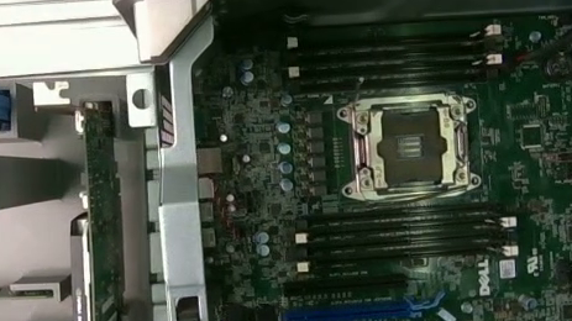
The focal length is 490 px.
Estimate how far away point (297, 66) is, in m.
0.335
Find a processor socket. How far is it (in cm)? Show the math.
Location: (410, 151)
Edges: (352, 150), (467, 143)
Size in the image = √((467 - 352)² + (150 - 143)²) = 115 px
Actual size ≈ 8.4 cm
Depth = focal length · actual size / size in the image = 490 · 8.4 / 115 = 35.8 cm
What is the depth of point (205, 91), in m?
0.353
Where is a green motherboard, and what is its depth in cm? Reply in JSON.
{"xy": [441, 264], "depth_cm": 35.5}
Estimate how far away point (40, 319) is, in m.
0.361
